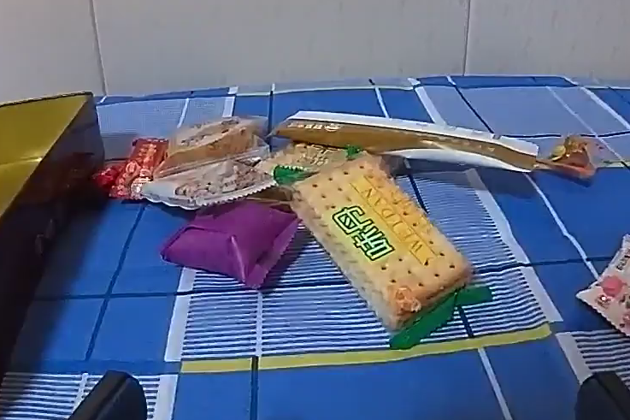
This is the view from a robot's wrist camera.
Grasp planning: width of the purple packet, in millimeters? Return JSON.
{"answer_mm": 39}
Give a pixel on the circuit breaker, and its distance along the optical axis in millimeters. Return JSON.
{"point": null, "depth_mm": null}
Find the distance between the cracker pack at pixel [381, 247] and the camera. Give it in millimeters. Return JSON.
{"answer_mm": 244}
